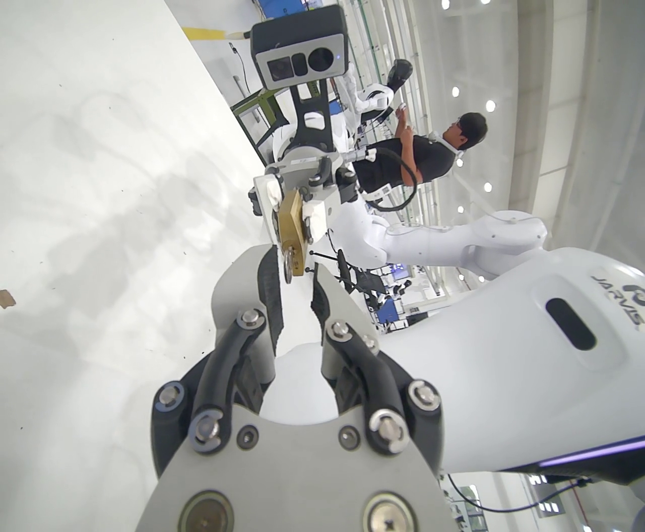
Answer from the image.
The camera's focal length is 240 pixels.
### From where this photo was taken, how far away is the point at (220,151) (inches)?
17.9 in.

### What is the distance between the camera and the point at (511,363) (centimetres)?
It's about 27.8 cm away.

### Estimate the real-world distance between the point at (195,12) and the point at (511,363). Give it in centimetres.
I get 353.0 cm.

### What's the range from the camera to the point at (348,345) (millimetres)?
Looks like 84 mm.

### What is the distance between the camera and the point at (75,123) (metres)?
It's roughly 0.208 m from the lens.

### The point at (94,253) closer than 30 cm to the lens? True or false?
true

